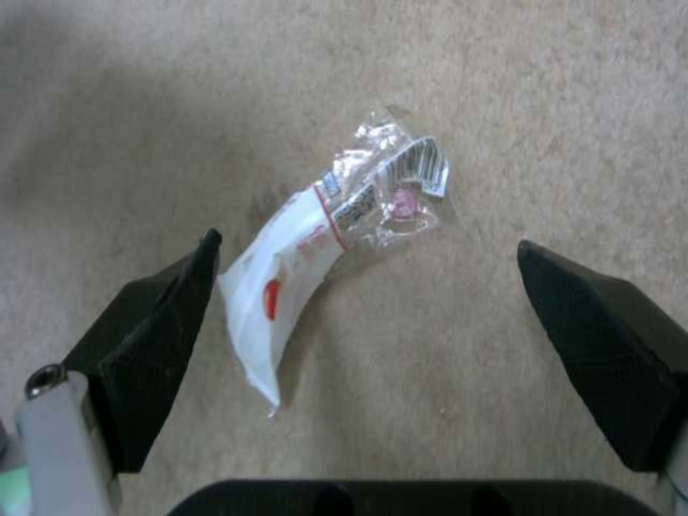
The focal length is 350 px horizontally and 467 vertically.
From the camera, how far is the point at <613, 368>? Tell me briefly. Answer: Approximately 0.084 metres.
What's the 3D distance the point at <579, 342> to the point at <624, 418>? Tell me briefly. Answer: Just about 0.018 metres.
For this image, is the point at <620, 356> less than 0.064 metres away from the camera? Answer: No
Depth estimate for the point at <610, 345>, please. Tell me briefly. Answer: I'd estimate 0.084 metres.
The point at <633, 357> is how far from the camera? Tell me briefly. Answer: 0.078 metres, roughly.
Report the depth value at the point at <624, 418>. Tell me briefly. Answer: About 0.081 metres.
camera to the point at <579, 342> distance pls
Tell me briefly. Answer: About 0.095 metres from the camera.
